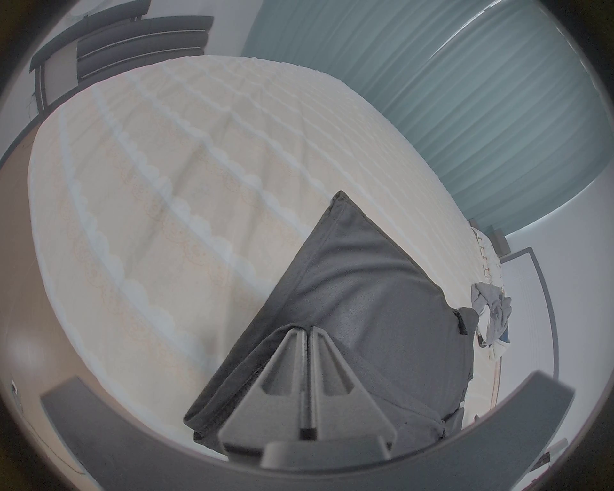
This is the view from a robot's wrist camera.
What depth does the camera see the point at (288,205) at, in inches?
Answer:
7.4 in, roughly.
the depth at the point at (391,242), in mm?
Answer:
Around 248 mm.
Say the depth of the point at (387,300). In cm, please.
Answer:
It's roughly 19.7 cm from the lens.
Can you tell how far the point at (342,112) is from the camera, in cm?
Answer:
It's 43.1 cm away.
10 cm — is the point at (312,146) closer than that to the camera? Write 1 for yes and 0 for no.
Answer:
0
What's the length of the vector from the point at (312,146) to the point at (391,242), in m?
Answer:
Approximately 0.207 m.
